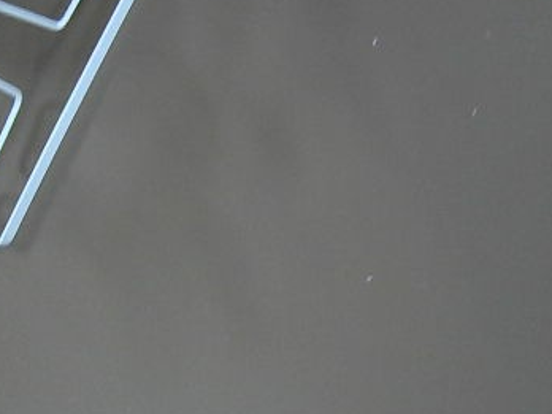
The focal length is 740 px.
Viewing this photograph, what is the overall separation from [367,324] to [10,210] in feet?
0.70

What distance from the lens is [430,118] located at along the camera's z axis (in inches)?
15.85

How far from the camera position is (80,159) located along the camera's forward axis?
0.42 meters

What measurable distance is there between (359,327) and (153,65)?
0.19 metres

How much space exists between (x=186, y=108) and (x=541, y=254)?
21.1cm

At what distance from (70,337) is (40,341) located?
18mm

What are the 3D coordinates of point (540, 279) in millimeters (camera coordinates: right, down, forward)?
(144, 40, 399)

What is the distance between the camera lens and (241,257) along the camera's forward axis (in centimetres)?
41.3

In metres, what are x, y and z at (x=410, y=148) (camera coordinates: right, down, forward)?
(0.073, -0.032, 0.404)

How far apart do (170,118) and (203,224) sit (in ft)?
0.20

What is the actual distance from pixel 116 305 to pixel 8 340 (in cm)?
6.8

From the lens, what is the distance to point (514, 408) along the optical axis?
1.317 feet

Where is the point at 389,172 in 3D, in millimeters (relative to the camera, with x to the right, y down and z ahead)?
(62, -19, 405)

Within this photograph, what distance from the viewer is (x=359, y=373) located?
0.41 metres

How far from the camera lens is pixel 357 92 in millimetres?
406

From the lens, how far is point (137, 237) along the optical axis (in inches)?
16.49

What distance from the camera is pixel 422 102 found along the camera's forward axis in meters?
0.40

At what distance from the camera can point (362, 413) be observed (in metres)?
0.41
